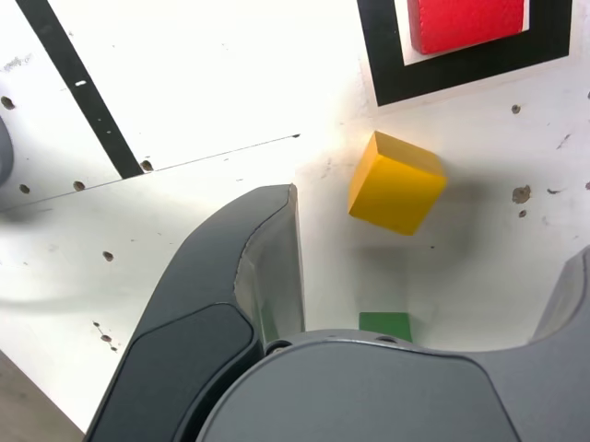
<question>10 cm — is the point at (312, 205) closer than that to the camera? Return JSON.</question>
<answer>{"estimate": false}</answer>
<question>Is the point at (271, 178) nearer to the camera than the point at (446, 330), or the other way round? Return JSON.</question>
<answer>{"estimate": "point at (271, 178)"}</answer>
<question>does the point at (402, 327) exceed 60 cm in distance from the camera
Return JSON.</question>
<answer>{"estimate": false}</answer>
<question>The point at (112, 238) vs the point at (525, 203): is the first one nearer the camera? Return JSON.</question>
<answer>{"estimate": false}</answer>
<question>The point at (461, 278) is how far from the camera? In centimeters, please. Return JSON.</question>
<answer>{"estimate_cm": 26.5}</answer>
